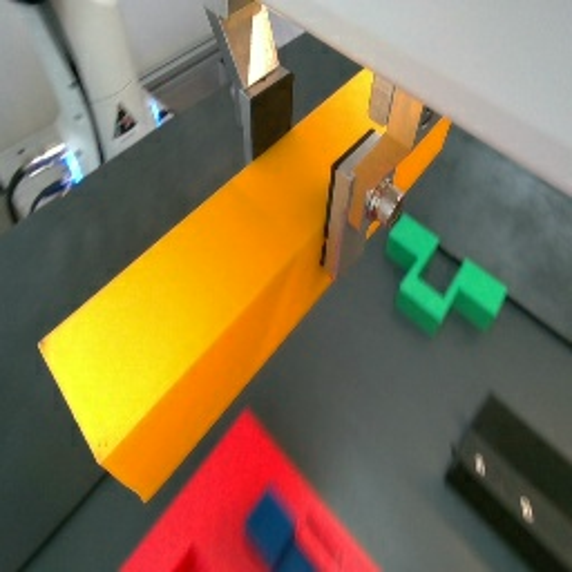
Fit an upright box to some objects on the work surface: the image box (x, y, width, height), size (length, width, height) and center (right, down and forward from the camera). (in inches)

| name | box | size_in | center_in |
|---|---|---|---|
| green plastic block | [387, 214, 120, 121] | [6.3, 4.2, 1.2] | [8.1, 0.1, 19.3] |

